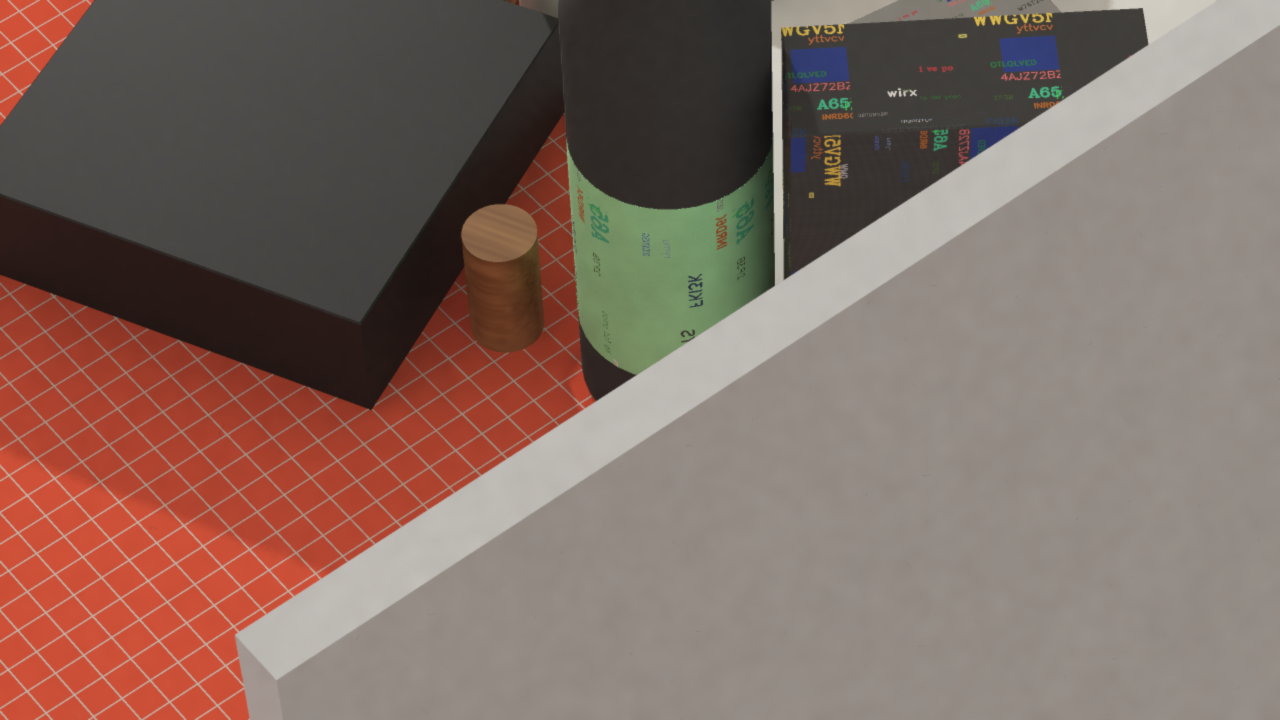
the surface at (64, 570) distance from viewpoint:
1.9 meters
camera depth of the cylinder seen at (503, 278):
2.0 meters
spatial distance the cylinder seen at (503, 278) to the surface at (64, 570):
0.2 meters
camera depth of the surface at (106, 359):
2.0 meters
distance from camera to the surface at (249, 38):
2.0 meters
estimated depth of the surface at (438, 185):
2.0 meters
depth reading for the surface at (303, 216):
2.0 meters
